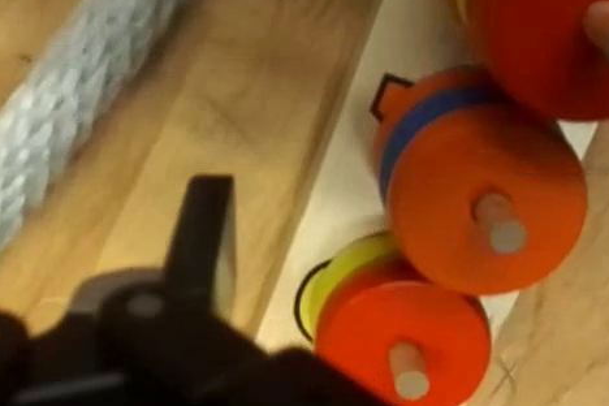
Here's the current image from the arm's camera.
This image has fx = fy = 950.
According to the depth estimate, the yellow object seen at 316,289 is 21.3 cm from the camera.
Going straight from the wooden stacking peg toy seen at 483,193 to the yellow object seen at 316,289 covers 5.5 cm.
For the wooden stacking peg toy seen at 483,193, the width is 3.7 cm.
